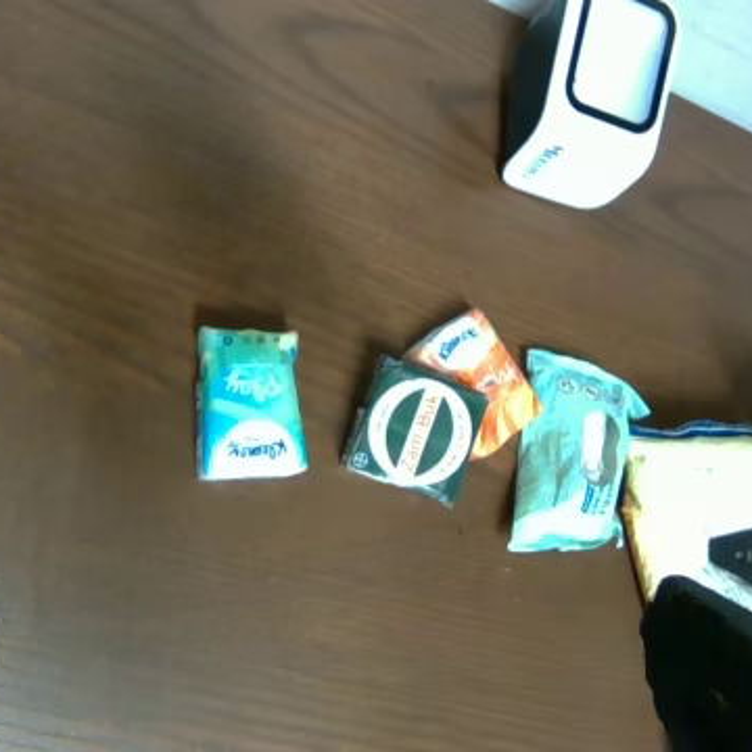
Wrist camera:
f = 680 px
The fingertips would draw level with the round logo at pixel <404, 468> after a forward move of 229mm.
The along-axis distance from the fingertips to the packet at pixel <251, 429> works out to 214mm.
The round logo at pixel <404, 468> is positioned to the gripper's right.
